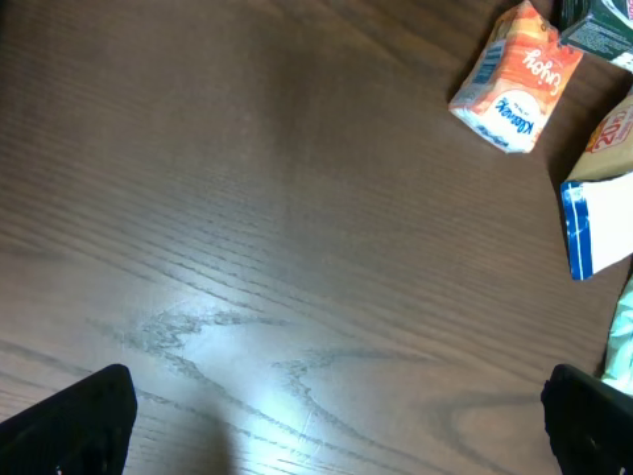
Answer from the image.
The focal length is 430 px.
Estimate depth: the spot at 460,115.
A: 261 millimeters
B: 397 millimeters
A
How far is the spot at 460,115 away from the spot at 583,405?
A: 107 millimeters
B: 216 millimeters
B
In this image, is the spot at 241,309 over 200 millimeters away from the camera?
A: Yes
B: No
A
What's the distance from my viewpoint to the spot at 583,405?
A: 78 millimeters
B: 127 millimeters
A
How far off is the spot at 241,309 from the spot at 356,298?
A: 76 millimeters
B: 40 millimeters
A
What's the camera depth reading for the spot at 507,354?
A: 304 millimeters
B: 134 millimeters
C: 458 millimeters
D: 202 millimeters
A
